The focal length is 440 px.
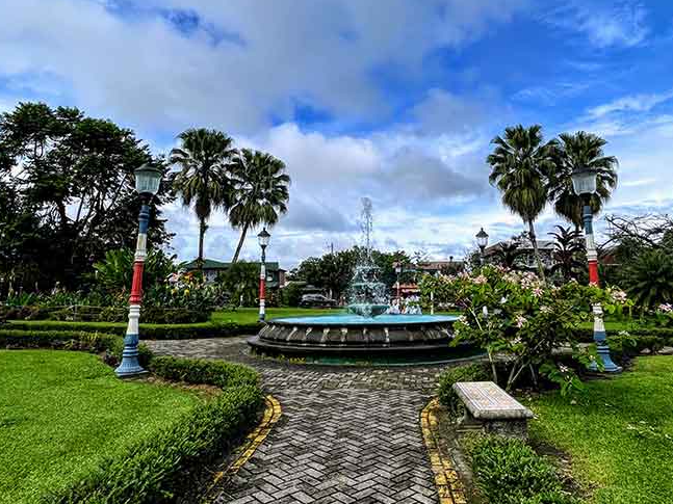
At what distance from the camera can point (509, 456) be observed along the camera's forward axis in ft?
14.0

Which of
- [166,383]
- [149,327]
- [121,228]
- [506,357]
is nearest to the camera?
[506,357]

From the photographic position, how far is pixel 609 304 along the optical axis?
6777 mm

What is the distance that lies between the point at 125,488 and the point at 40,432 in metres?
3.31

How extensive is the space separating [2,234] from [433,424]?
3237cm

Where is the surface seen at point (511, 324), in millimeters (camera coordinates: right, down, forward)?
(2903, 1167, 7219)

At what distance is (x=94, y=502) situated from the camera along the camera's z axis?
3449mm

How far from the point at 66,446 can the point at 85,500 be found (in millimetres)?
2625

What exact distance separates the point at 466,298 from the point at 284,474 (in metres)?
4.31

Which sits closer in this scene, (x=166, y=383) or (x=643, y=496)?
(x=643, y=496)

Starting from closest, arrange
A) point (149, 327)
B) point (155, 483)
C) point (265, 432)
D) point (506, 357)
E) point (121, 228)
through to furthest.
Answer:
point (155, 483) → point (265, 432) → point (506, 357) → point (149, 327) → point (121, 228)

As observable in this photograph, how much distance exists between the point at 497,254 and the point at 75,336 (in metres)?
26.7

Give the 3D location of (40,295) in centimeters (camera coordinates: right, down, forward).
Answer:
(-1695, 231, 2760)

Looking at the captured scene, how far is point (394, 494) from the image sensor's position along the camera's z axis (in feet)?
14.6

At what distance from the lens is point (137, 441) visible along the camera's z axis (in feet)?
18.8

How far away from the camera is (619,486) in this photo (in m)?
4.21

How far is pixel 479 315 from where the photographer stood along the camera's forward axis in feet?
26.0

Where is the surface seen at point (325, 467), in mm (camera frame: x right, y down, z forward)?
(-88, 2315, 5151)

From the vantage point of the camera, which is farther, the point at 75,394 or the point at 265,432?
the point at 75,394

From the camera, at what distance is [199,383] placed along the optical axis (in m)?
9.30

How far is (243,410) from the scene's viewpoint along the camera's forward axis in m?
6.40

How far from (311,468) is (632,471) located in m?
3.34

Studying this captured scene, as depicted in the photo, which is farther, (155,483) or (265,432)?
(265,432)
